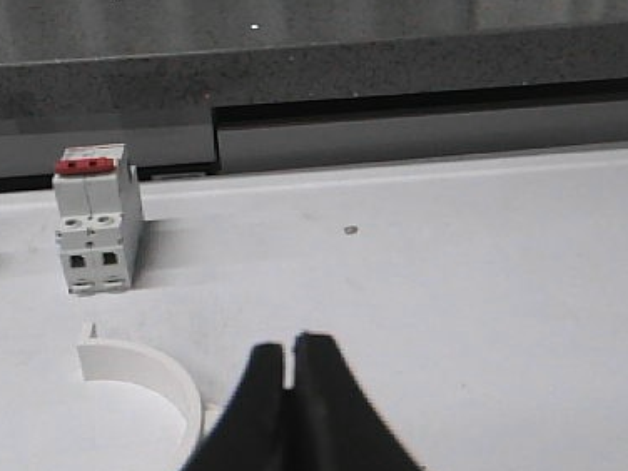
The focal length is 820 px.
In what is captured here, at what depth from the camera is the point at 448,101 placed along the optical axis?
594 mm

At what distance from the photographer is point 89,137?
565 mm

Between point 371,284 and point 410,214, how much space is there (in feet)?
0.271

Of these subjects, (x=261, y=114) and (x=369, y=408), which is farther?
(x=261, y=114)

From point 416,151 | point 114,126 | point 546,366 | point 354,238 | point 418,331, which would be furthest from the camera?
point 416,151

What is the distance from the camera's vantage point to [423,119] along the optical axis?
0.588 m

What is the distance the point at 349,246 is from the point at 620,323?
0.156 m

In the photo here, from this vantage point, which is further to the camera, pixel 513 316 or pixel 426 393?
pixel 513 316

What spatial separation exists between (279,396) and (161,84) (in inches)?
18.45

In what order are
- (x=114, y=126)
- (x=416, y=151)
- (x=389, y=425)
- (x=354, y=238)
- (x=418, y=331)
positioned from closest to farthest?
(x=389, y=425) < (x=418, y=331) < (x=354, y=238) < (x=114, y=126) < (x=416, y=151)

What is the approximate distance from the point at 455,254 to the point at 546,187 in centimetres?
10.6

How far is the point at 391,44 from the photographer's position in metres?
0.536

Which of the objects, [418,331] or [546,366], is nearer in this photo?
[546,366]

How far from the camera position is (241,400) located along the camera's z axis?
0.095 metres

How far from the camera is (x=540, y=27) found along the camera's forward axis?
21.22 inches

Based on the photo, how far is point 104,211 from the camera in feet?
1.507

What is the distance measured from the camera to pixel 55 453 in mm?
367

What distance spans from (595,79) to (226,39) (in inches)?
9.93

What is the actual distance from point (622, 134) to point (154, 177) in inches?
13.51

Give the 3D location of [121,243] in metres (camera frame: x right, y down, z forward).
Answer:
(-0.107, 0.004, 0.454)

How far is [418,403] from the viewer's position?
15.07 inches

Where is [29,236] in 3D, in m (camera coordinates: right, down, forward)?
(-0.185, 0.000, 0.532)

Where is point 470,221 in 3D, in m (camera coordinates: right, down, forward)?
(0.098, -0.009, 0.520)
